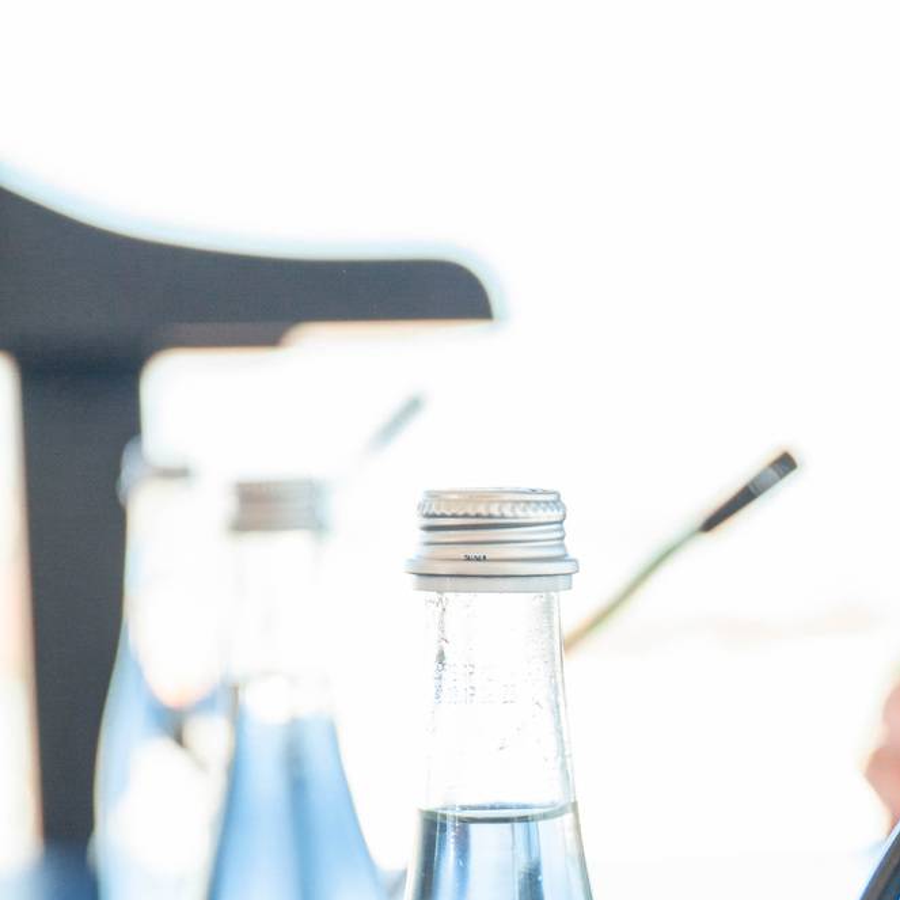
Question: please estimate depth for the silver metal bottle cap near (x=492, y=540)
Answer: 65 cm from the camera.

